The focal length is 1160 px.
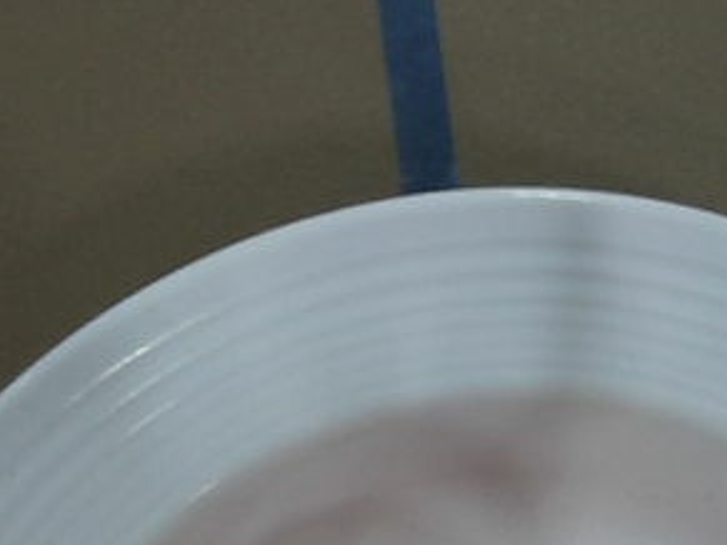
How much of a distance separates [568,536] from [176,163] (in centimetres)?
9.1

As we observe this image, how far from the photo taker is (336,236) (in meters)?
0.169

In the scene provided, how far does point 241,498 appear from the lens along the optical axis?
0.583 feet

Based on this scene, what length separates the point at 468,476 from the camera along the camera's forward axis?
0.184 metres

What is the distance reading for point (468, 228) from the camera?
0.555ft

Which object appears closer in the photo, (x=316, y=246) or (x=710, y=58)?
(x=316, y=246)

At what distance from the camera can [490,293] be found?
0.563ft

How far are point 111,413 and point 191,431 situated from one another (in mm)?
12

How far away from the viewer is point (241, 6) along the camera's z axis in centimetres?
20.1

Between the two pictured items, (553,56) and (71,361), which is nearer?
(71,361)

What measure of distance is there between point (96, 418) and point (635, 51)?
0.110m

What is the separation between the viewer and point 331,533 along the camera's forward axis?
0.186 meters

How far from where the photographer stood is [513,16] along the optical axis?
20.2 centimetres

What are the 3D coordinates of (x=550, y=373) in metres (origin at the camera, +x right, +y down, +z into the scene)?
(0.029, 0.015, 0.175)

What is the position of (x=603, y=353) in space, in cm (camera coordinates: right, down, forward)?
(3.6, 1.2, 17.4)

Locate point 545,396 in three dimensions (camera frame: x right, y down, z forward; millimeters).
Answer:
(28, 19, 177)

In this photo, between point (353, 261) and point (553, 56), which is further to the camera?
point (553, 56)

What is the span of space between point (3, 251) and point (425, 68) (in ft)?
0.258

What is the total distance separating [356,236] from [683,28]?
0.076 metres

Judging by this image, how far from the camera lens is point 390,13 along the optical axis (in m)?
0.202
